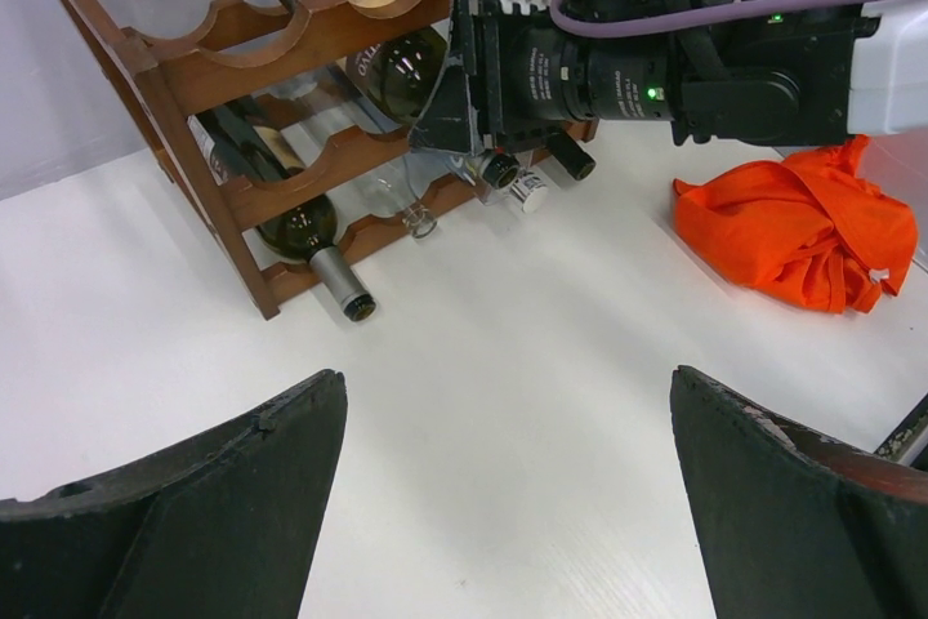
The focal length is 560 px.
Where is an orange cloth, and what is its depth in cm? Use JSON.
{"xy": [799, 231], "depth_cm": 55.2}
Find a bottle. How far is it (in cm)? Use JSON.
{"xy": [245, 148], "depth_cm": 51.0}
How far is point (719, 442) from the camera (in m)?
0.113
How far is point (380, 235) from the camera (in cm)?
54.7
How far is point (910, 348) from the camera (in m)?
0.576
